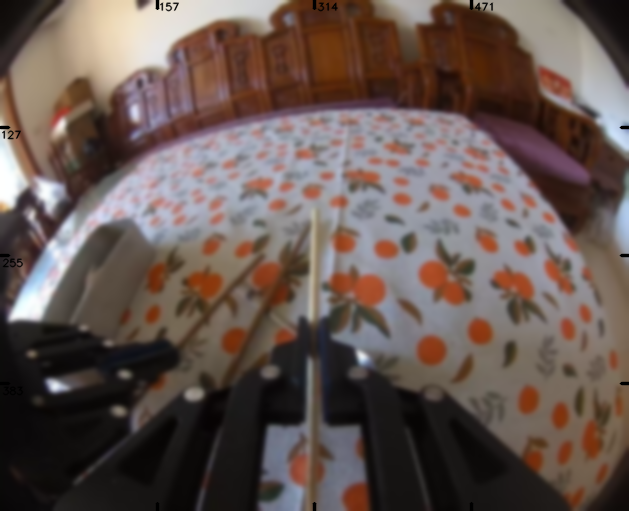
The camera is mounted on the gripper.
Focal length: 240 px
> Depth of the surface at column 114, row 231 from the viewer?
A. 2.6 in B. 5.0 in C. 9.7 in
C
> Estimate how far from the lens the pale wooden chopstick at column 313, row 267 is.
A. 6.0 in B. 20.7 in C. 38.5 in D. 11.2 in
A
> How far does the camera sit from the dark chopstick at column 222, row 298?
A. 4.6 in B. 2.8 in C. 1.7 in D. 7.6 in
D
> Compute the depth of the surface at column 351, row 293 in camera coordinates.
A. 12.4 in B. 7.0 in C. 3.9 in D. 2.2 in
B
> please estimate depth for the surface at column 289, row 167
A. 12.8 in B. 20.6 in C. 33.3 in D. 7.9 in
A
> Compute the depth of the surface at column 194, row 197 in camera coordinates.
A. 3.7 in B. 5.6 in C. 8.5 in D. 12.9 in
D
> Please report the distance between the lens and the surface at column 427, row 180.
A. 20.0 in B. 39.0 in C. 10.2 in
C
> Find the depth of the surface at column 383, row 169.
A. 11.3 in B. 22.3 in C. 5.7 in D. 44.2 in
A
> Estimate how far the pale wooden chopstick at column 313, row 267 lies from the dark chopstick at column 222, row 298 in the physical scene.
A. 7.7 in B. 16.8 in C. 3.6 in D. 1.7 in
C
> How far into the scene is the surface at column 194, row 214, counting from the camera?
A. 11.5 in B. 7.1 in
A
